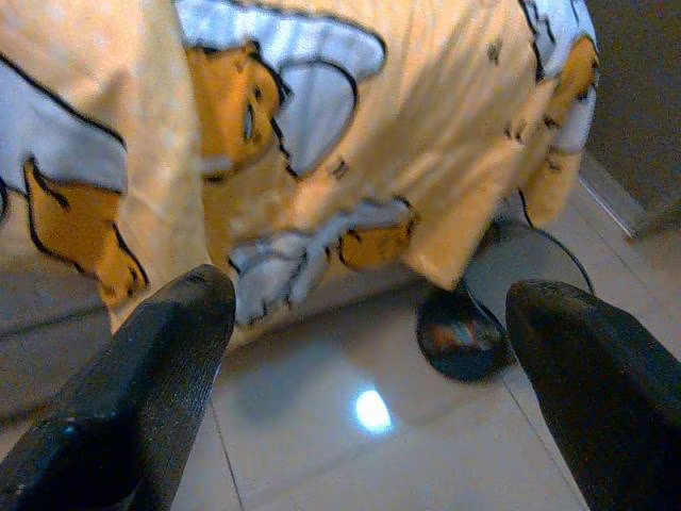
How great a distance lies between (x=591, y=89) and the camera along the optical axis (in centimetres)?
61.0

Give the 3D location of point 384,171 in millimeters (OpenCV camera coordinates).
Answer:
(54, -94, 505)

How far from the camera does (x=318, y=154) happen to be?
1.403 feet

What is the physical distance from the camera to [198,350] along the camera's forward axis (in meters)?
0.081

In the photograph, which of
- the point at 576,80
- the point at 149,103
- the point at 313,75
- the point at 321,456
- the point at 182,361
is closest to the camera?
the point at 182,361

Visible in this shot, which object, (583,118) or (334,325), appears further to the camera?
(334,325)

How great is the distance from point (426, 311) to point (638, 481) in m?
0.862

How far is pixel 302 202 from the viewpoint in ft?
1.503

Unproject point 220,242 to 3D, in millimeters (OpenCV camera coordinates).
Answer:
(-121, -11, 449)

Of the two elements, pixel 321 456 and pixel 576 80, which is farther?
pixel 321 456

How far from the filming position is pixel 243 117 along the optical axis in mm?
373

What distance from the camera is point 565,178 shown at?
0.706 m

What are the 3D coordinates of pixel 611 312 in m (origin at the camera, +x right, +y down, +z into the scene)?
(0.048, 0.010, 0.076)

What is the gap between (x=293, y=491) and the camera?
2.371 feet

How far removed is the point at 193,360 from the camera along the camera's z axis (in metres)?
0.079

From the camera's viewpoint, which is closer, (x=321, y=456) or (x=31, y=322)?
(x=31, y=322)

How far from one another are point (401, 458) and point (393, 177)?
1.744 feet

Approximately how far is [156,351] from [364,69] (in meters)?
0.384

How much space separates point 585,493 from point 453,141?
0.491 metres

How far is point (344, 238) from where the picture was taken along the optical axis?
57.7 cm

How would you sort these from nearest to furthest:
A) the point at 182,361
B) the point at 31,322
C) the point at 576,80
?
the point at 182,361
the point at 31,322
the point at 576,80

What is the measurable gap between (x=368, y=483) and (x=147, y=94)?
70.6 centimetres
